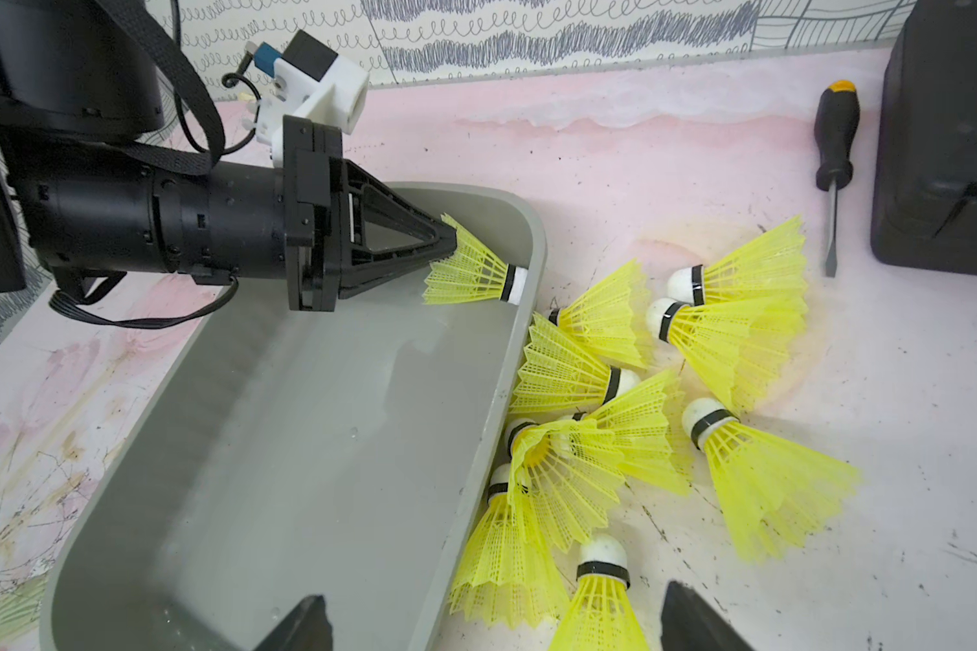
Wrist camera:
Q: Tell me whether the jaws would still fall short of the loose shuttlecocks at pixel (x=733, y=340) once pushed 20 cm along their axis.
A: nope
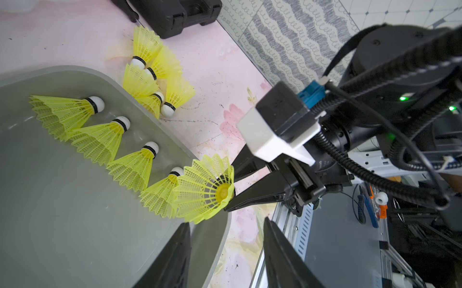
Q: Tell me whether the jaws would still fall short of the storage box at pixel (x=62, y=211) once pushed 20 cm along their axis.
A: nope
